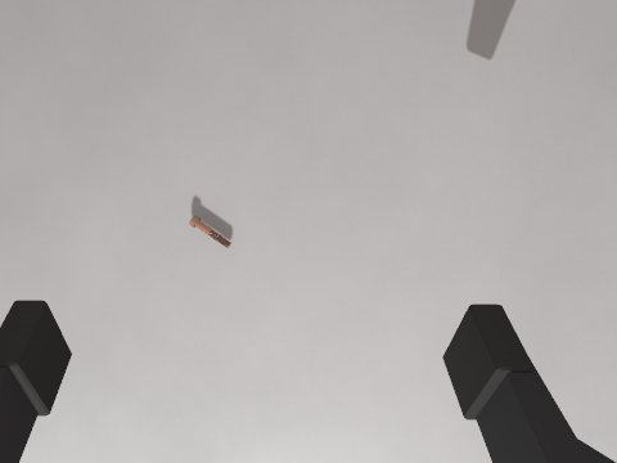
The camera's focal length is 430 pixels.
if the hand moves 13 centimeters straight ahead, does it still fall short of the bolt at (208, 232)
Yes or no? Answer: No.
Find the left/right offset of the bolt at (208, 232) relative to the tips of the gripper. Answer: Left 2.0 centimeters.
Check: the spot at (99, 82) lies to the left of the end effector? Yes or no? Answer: Yes.
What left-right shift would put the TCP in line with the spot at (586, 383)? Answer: Right 11.9 centimeters.
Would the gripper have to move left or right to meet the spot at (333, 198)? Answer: Right.
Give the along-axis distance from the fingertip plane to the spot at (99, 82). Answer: 10.4 centimeters.
